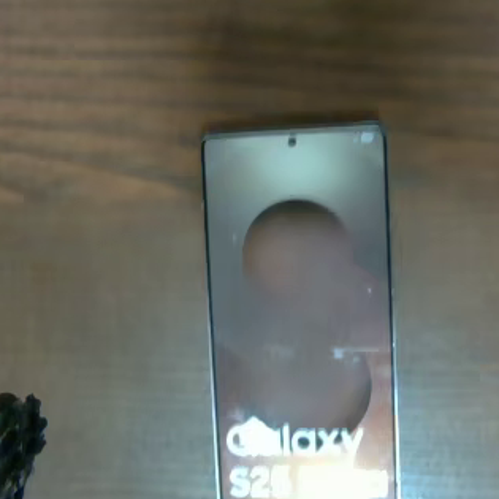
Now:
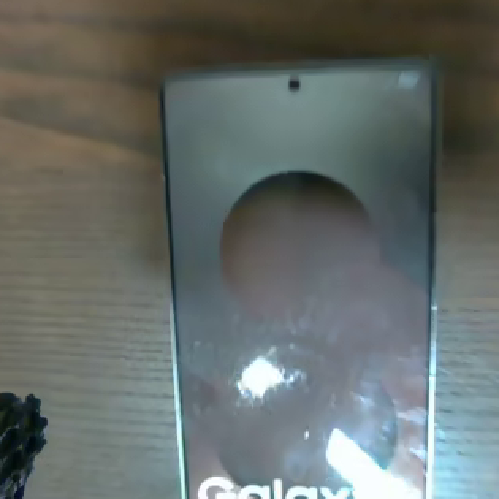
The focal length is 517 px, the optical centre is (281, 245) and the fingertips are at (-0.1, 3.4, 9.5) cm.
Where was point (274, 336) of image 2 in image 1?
[282, 318]
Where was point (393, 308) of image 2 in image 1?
[365, 297]
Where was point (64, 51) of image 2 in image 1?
[133, 121]
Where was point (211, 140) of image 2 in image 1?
[236, 180]
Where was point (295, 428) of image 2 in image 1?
[298, 386]
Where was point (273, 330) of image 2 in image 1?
[281, 313]
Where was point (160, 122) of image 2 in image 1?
[201, 168]
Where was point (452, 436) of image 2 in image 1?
[412, 392]
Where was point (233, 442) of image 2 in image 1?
[253, 398]
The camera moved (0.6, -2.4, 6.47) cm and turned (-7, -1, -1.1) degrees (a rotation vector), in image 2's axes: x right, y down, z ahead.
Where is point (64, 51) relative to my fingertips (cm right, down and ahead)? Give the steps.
Same point in image 1: (133, 121)
Lens distortion: small
With the camera's turn undone = (133, 121) rotated by (7, 1, 1.1) degrees = (140, 50)
Parallax in x = 140 - 64 = 76 px
Pixels from centre = 140 - 281 = -141 px
Depth = (focal length * move right - pixels from centre * move ahead) / parallax = (517 * 0.6 - (-141) * 6.47) / 76 = (310.2 - (-912.27)) / 76 = 1222.47 / 76 = 16.1 cm
Right of the camera = (x - centre x) * depth / focal length = (64 - 281) * 16.1 / 517 = -6.8 cm
Down from the camera = (y - centre y) * depth / focal length = (51 - 245) * 16.1 / 517 = -6.0 cm
From the fingertips = (right, down, depth) - fingertips = (-6.8, -6.0, 16.1) - (-0.1, 3.4, 9.5) = (-6.7, -9.4, 6.6) cm
Between the fingers? no
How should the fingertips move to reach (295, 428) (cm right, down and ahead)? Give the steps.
Same point in image 1: (298, 386)
Lens distortion: small
With the camera's turn undone = (298, 386) rotated by (7, 1, 1.1) degrees = (304, 320)
Parallax in y = 320 - 428 = -108 px
Pixels from centre = 320 - 245 = 75 px
Depth = (focal length * move down - pixels from centre * move ahead) / parallax = (517 * (-2.4) - 75 * 6.47) / (-108) = (-1240.8 - 485.25) / (-108) = -1726.05 / (-108) = 16.0 cm
Right of the camera = (x - centre x) * depth / focal length = (295 - 281) * 16.0 / 517 = 0.4 cm
Down from the camera = (y - centre y) * depth / focal length = (428 - 245) * 16.0 / 517 = 5.7 cm
From the fingertips = (right, down, depth) - fingertips = (0.4, 5.7, 16.0) - (-0.1, 3.4, 9.5) = (0.5, 2.3, 6.5) cm
Between the fingers? no
